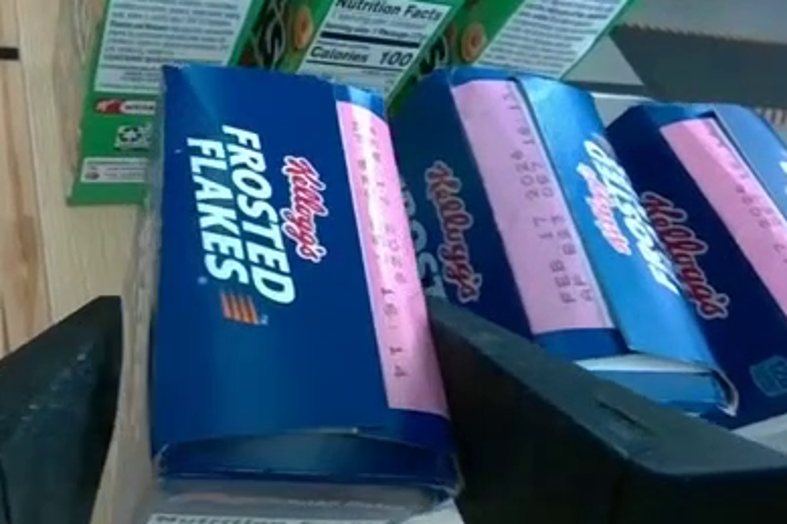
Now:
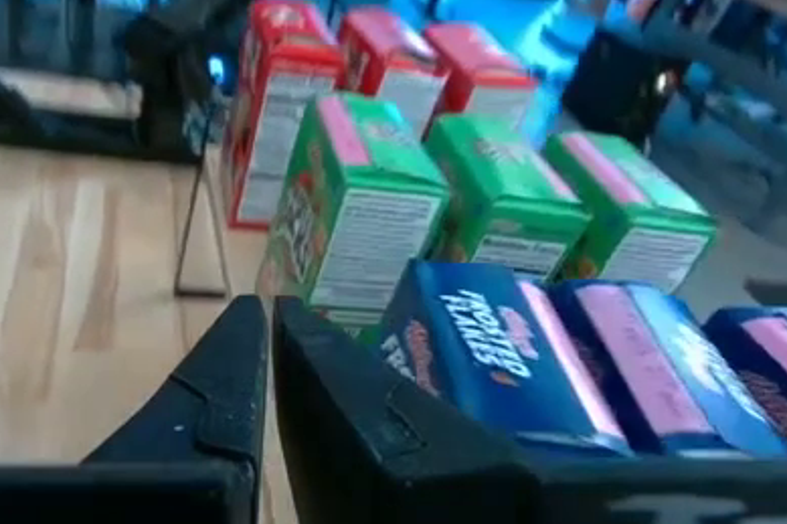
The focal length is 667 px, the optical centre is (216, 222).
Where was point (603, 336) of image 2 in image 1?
[482, 165]
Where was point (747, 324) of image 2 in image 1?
[667, 130]
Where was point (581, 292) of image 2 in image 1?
[459, 90]
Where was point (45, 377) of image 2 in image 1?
out of view
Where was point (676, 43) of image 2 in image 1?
out of view
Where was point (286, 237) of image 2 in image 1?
out of view
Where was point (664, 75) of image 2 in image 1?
out of view
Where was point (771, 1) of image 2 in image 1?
out of view
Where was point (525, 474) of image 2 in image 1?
on the gripper
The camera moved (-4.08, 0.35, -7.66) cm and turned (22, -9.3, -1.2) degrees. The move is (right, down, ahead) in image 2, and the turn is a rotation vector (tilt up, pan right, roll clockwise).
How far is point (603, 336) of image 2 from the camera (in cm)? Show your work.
In image 1: (482, 165)
Lens distortion: small
With the camera's turn undone = (482, 165) rotated by (-22, 9.3, 1.2) degrees = (633, 442)
Disparity in y = 442 - 336 = 106 px
Pixels from centre = 442 - 222 = 220 px
Depth = (focal length · move down - pixels from centre · move ahead) / disparity = (667 · 0.35 - 220 · (-7.66)) / 106 = (233.45 - (-1685.2)) / 106 = 1918.65 / 106 = 18.1 cm
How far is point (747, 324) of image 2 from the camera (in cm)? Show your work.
In image 1: (667, 130)
Lens distortion: too large to triangulate
Depth by eye ≈ 20.4 cm
